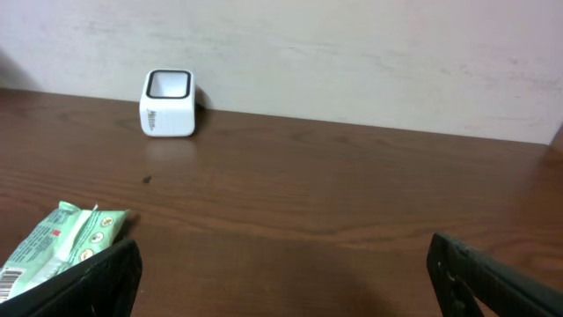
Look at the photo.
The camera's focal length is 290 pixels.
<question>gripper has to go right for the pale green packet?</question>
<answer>No</answer>
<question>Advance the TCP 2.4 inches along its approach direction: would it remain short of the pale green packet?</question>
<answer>Yes</answer>
